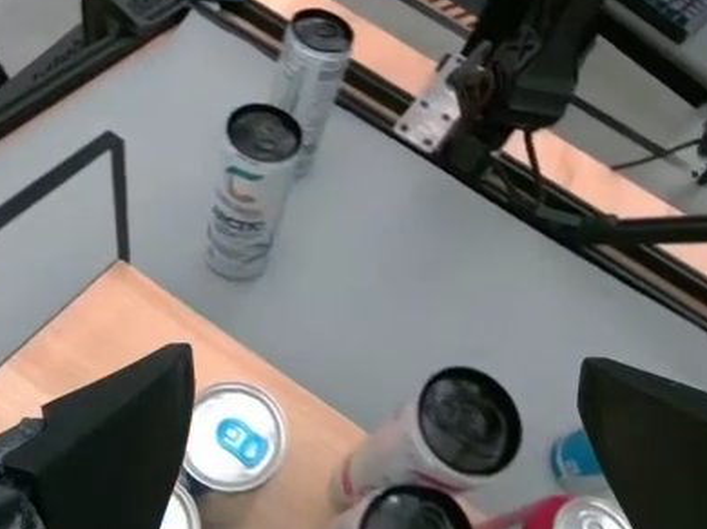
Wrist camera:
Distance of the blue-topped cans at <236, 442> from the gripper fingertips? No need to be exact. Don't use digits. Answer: seventeen centimetres
